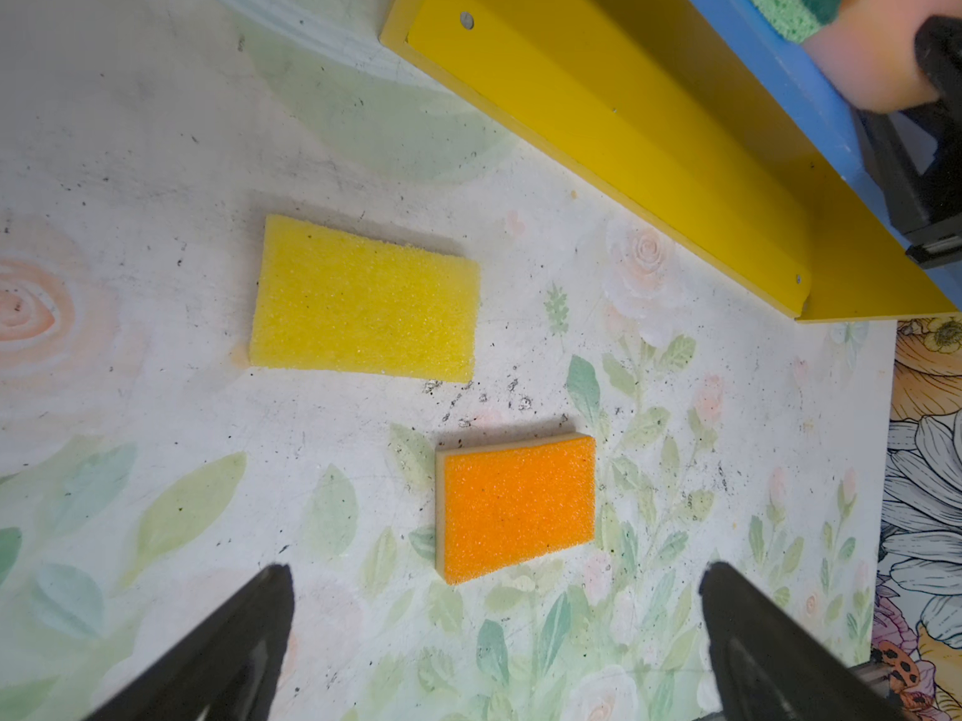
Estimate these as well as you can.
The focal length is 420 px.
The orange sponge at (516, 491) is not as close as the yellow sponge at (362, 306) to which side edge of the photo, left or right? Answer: left
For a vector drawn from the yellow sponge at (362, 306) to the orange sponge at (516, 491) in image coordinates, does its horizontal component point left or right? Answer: right
